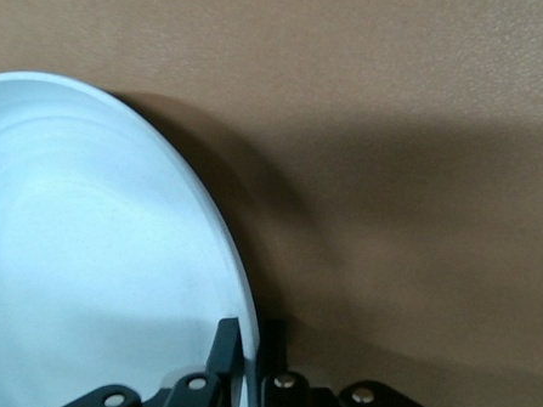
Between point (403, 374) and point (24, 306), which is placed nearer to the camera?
point (403, 374)

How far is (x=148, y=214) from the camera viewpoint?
178mm

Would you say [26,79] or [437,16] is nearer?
[437,16]

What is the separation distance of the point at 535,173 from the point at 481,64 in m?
0.034

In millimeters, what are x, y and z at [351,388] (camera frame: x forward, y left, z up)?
(115, -19, -44)

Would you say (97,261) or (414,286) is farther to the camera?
(97,261)

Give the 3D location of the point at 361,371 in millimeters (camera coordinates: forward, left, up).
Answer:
(160, -30, -56)

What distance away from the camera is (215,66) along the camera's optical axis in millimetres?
164

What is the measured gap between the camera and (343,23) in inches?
5.68

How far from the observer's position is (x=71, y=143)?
18.2cm

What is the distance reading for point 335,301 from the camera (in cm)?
16.0

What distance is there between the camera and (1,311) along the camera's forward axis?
0.212 meters

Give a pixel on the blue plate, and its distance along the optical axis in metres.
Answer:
(51, 282), 0.201 metres

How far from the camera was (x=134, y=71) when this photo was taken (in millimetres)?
178

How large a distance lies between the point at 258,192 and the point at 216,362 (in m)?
0.058

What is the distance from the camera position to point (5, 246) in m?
0.206

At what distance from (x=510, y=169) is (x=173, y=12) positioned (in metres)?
0.125

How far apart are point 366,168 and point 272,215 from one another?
1.45 inches
